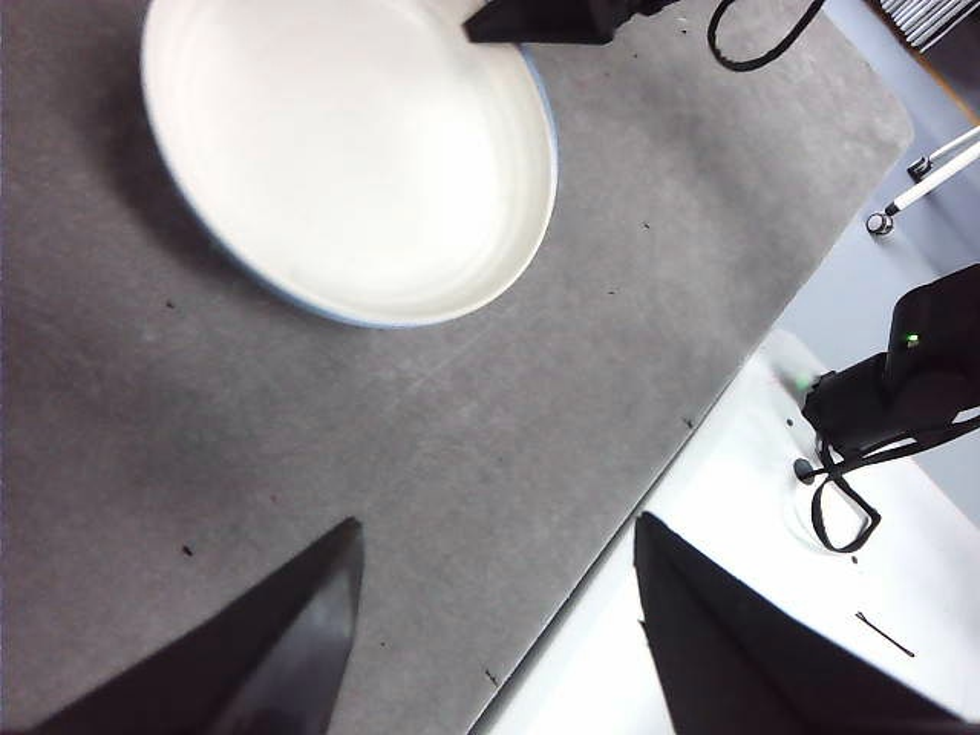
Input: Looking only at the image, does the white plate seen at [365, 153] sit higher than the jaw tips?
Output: Yes.
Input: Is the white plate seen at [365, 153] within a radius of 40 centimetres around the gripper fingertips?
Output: Yes.
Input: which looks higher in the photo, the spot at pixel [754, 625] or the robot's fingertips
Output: The robot's fingertips.
